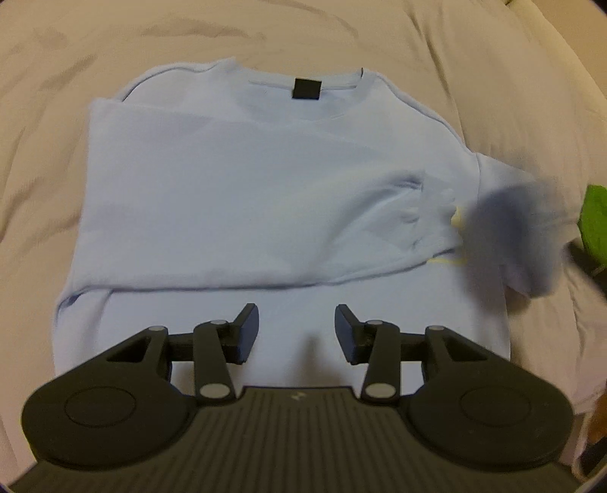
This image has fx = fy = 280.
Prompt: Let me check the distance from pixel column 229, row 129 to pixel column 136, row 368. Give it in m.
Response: 0.224 metres

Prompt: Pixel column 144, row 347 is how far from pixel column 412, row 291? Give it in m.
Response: 0.213 metres

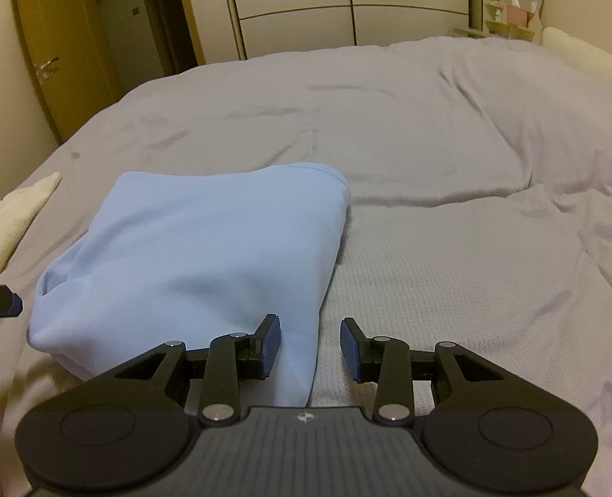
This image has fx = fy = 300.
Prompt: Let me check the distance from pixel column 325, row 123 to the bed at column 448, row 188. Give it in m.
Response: 0.236 metres

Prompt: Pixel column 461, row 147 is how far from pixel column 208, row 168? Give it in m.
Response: 0.355 metres

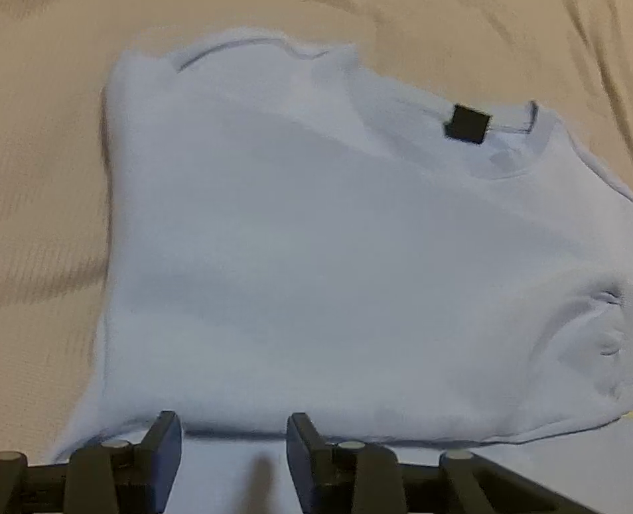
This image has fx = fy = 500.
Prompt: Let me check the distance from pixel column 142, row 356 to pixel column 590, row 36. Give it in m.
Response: 0.640 metres

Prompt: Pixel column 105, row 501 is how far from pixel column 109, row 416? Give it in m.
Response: 0.094 metres

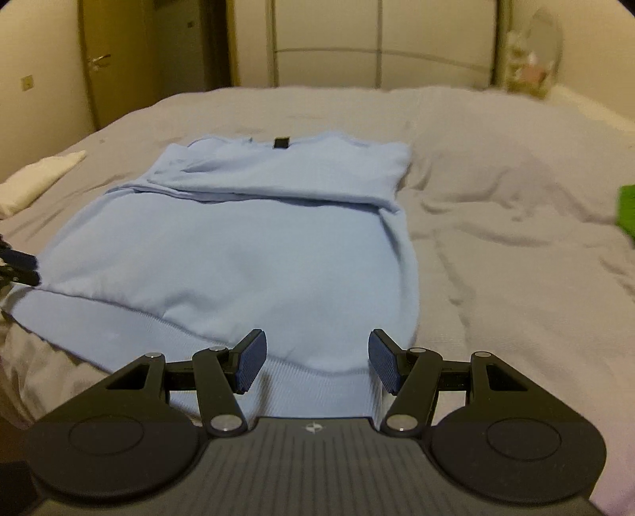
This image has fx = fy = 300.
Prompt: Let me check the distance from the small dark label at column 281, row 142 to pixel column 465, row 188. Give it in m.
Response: 0.367 metres

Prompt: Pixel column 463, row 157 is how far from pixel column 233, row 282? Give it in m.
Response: 0.454 metres

